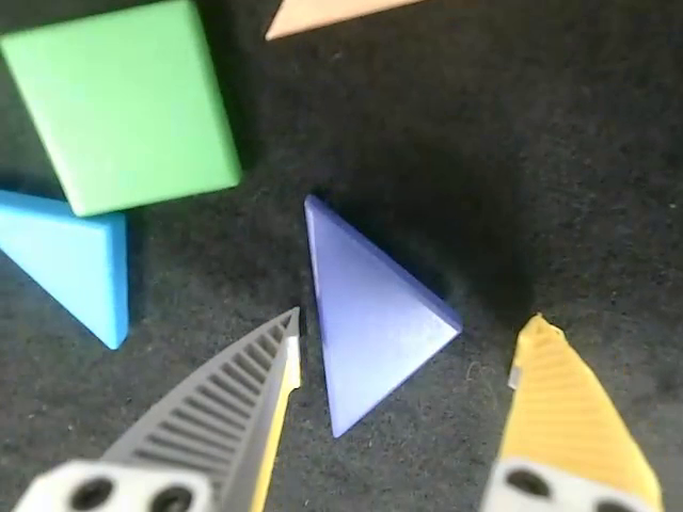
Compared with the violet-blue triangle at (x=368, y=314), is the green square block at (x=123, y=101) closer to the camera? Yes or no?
yes
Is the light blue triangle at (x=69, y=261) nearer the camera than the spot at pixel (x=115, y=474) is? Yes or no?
no
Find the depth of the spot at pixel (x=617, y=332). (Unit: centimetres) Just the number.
13.5
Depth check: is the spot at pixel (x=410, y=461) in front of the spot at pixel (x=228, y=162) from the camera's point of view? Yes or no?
no
